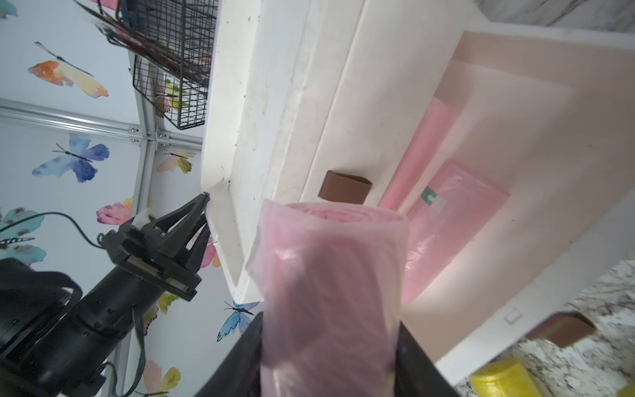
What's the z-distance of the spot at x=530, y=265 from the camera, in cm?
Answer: 16.0 centimetres
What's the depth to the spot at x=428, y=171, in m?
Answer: 0.220 metres
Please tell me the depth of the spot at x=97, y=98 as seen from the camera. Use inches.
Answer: 19.9 inches
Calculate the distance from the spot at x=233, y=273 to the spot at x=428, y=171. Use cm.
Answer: 21.2 centimetres
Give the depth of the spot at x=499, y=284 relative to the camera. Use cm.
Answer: 17.4 centimetres
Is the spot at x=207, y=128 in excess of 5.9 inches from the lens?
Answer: yes
